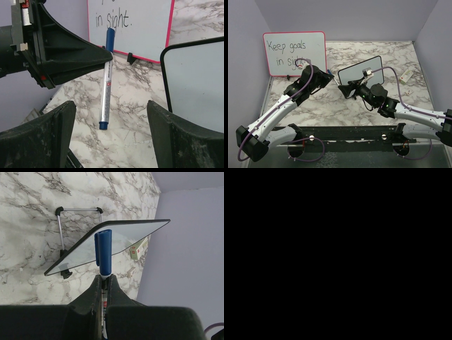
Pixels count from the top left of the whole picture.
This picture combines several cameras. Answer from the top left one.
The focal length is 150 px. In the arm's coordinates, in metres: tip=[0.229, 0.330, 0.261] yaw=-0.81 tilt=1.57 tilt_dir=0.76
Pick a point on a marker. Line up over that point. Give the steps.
Marker: at (106, 91)
Spot straight below the gripper: (169, 160)
Error right in the picture ≈ -0.010 m
Error up in the picture ≈ 0.025 m
Picture right, in the arm's axes = (cos(yaw), sin(yaw)) = (cos(-0.81), sin(-0.81)) = (0.689, -0.724)
Picture up, in the arm's axes = (-sin(yaw), cos(yaw)) = (0.724, 0.689)
Move = error right * picture right + error up * picture up = -0.010 * (0.689, -0.724) + 0.025 * (0.724, 0.689) = (0.011, 0.024) m
New position = tip + move = (0.229, 0.330) + (0.011, 0.024) = (0.240, 0.354) m
Length of the move = sqrt(0.011^2 + 0.024^2) = 0.026 m
Lined up before the move (within 0.02 m)? 0.026 >= 0.02, so no
